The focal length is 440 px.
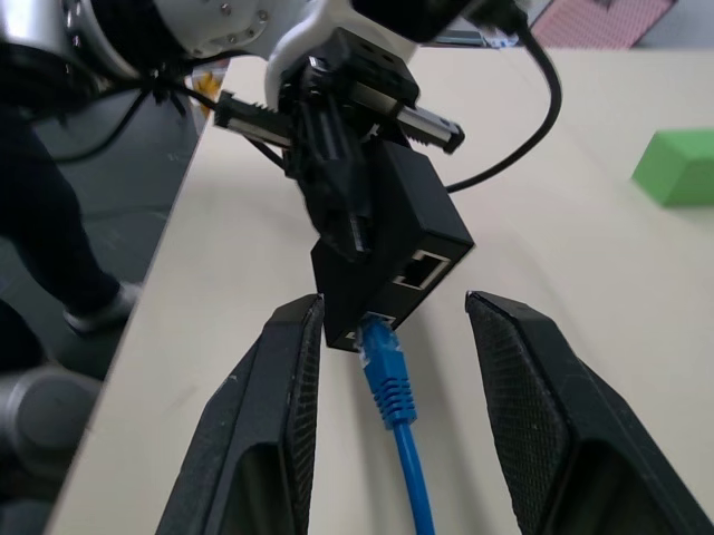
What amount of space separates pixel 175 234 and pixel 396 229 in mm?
220

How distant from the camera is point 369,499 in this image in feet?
0.630

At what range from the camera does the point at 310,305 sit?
89 millimetres

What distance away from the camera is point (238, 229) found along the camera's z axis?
0.309 m

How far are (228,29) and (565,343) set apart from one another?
219 mm

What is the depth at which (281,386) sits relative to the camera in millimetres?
65

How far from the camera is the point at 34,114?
0.830 feet

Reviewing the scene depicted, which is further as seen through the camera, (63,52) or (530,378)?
(63,52)

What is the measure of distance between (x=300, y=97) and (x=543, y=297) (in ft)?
0.662

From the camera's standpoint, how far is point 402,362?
136mm

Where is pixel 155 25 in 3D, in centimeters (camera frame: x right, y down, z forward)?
(-10.1, -12.5, 22.4)

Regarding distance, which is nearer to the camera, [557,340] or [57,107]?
[557,340]

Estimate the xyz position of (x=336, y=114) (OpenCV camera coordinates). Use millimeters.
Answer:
(-5, -53, 153)

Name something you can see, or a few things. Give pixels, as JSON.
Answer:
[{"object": "blue Ethernet cable", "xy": [391, 390]}]

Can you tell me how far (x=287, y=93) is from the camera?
0.587 ft

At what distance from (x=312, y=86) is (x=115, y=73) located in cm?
16.0

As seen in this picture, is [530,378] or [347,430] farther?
[347,430]

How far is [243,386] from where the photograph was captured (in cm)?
6.7
